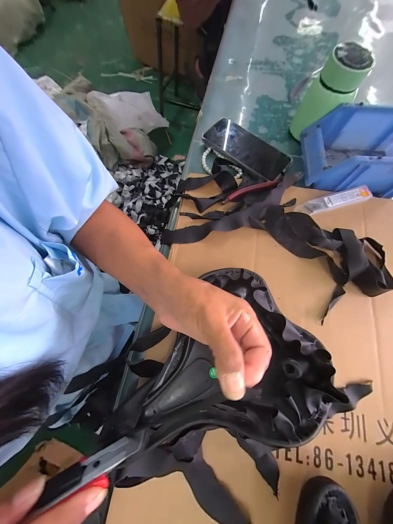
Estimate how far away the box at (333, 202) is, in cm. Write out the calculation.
Edge pixels: (294, 211), (370, 192)
True size parallel to the image plane ~ 13.0 cm
Size in pixels = sqrt((370 - 294)**2 + (211 - 192)**2) = 78 px
Focal length ~ 190 px
Distance = focal length * true size / size in pixels = 190 * 13.0 / 78 = 31.7 cm
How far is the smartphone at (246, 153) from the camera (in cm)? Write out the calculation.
Edge pixels: (209, 128), (282, 173)
True size parallel to the image plane ~ 15.9 cm
Size in pixels = sqrt((282 - 209)**2 + (173 - 128)**2) = 86 px
Distance = focal length * true size / size in pixels = 190 * 15.9 / 86 = 35.1 cm
